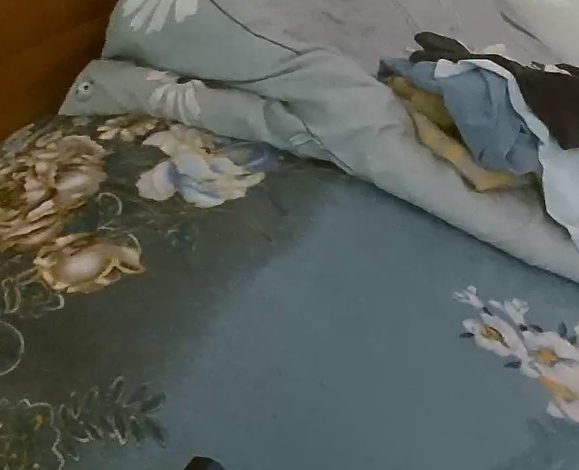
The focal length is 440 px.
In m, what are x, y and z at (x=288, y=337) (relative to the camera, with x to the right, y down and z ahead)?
(-0.002, 0.088, 0.375)

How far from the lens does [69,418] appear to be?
11.93 inches

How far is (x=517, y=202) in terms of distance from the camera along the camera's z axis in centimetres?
47.8

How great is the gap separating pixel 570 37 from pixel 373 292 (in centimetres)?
146.9

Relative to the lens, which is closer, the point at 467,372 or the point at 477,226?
the point at 467,372

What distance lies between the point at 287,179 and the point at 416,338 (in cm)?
25.9

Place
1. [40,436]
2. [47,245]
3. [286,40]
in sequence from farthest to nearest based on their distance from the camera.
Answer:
[286,40], [47,245], [40,436]

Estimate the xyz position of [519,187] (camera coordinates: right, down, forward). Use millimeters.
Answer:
(276, -68, 486)

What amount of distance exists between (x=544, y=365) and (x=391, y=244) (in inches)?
8.22

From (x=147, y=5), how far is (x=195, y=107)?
20.3 cm

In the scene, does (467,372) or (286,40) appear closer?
(467,372)

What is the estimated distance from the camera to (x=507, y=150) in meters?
0.465

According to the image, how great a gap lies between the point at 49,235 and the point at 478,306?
0.479 metres

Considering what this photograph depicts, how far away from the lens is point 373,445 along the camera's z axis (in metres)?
0.303

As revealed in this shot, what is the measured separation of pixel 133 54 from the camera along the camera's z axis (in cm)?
64.0

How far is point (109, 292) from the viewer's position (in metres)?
0.400

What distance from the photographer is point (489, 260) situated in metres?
0.472

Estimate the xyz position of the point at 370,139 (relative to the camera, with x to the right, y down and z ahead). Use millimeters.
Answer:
(92, -116, 519)

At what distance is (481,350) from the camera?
1.237 feet

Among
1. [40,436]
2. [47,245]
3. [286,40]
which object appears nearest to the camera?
[40,436]

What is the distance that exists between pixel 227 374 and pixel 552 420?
29.4cm

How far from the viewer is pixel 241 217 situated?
488 millimetres

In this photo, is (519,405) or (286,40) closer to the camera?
(519,405)
